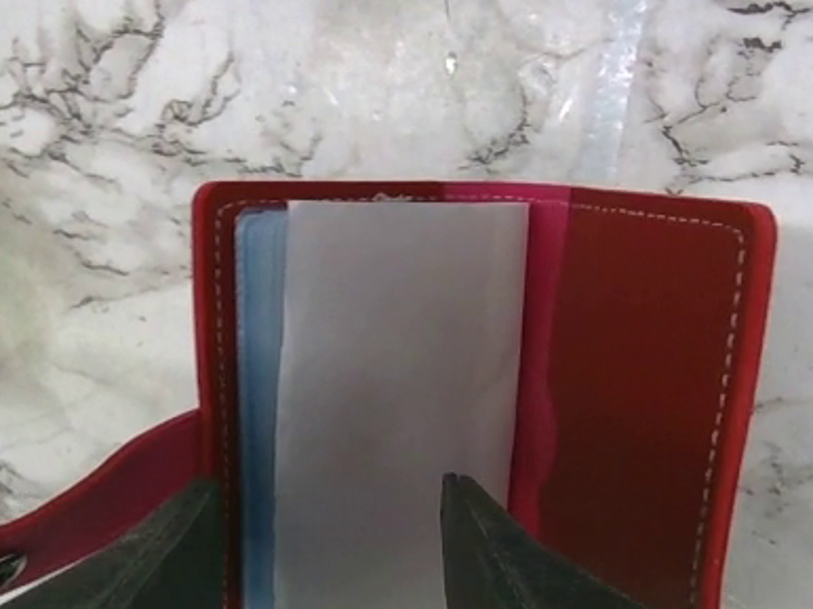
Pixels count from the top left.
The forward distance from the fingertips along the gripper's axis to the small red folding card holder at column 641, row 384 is 0.013 meters.
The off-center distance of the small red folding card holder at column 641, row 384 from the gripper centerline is 0.055 meters right.
